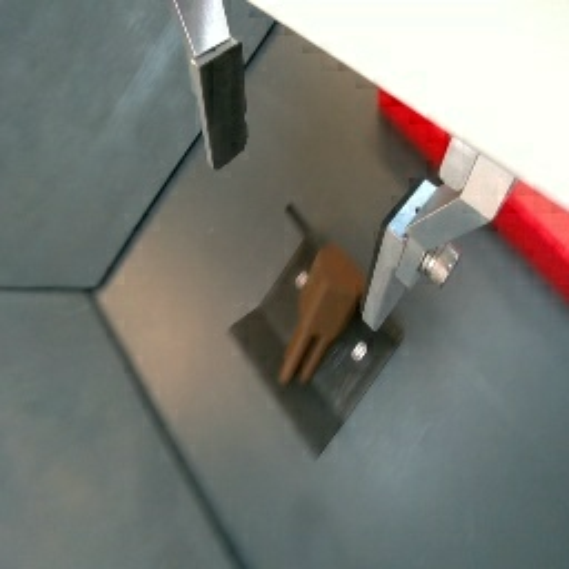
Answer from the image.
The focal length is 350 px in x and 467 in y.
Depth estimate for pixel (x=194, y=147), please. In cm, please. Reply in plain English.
Pixel (x=194, y=147) sits 41.6 cm from the camera.
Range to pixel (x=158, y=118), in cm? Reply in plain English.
The range from the camera to pixel (x=158, y=118) is 39.4 cm.
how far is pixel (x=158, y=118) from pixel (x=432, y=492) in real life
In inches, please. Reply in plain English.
As the crow flies, pixel (x=432, y=492) to pixel (x=158, y=118) is 15.6 in.
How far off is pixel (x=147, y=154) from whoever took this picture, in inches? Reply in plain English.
Pixel (x=147, y=154) appears at a camera distance of 15.8 in.
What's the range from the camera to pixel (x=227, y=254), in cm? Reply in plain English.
The range from the camera to pixel (x=227, y=254) is 38.3 cm.
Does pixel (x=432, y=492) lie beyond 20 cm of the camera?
Yes.
